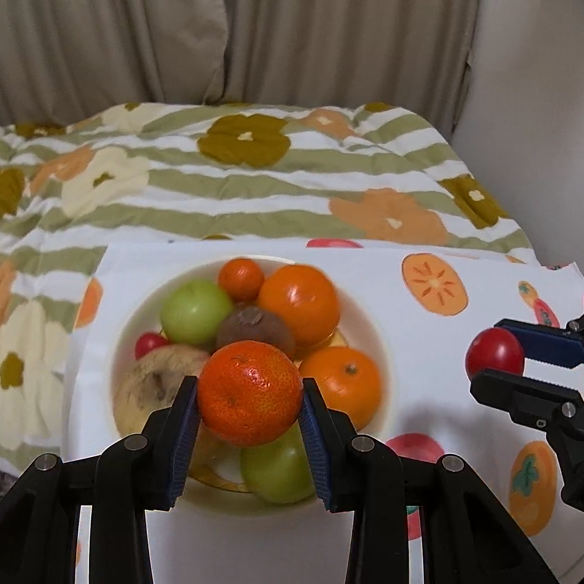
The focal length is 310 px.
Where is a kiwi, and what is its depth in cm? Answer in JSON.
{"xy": [256, 326], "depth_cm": 17.7}
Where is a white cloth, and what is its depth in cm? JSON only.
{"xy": [426, 311], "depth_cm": 26.5}
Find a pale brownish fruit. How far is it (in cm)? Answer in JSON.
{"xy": [157, 386], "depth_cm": 15.7}
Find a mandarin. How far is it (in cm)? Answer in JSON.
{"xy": [250, 392], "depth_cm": 10.0}
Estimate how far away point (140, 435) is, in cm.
7.9
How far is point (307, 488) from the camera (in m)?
0.15
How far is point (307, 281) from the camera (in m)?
0.21
